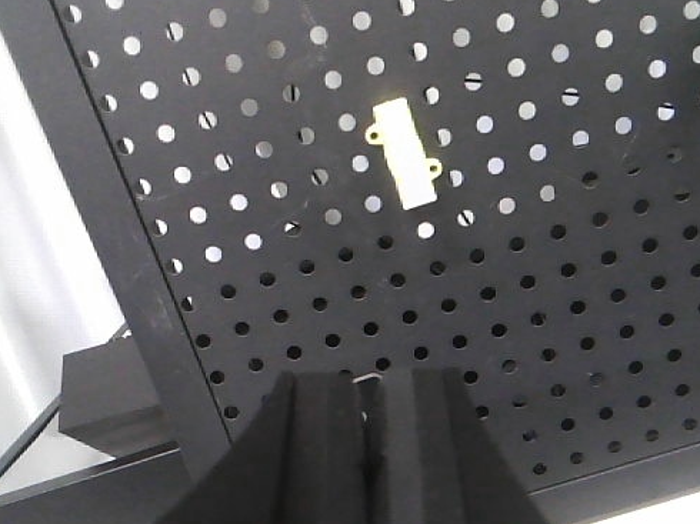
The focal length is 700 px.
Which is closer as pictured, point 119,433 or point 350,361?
point 350,361

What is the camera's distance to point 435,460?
0.285 feet

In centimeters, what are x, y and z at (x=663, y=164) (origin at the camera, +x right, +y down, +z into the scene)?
(11.4, -3.5, 25.4)

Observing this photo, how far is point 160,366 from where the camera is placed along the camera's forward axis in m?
0.27

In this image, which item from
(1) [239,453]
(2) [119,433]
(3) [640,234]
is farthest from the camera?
(2) [119,433]

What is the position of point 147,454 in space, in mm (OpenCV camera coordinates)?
(-91, 87, 327)

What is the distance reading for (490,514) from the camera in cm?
7.6

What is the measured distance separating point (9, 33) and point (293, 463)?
0.696 feet

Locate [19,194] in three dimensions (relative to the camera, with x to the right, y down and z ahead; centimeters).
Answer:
(-46.0, -9.4, 99.9)

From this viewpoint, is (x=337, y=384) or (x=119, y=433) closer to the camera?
(x=337, y=384)

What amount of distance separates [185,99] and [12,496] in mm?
210

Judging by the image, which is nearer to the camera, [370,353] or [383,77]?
[383,77]

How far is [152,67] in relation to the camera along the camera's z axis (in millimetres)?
244

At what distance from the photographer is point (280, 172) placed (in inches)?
9.99

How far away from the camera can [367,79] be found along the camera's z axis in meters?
0.24

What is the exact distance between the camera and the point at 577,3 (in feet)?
0.78

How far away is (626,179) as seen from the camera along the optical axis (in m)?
0.26

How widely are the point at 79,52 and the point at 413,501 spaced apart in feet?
0.71

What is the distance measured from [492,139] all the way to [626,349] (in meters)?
0.10

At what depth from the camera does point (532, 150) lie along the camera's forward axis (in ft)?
0.83

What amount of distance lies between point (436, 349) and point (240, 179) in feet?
0.32

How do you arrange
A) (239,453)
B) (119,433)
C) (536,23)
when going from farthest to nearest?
(119,433)
(536,23)
(239,453)

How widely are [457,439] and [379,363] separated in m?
0.19
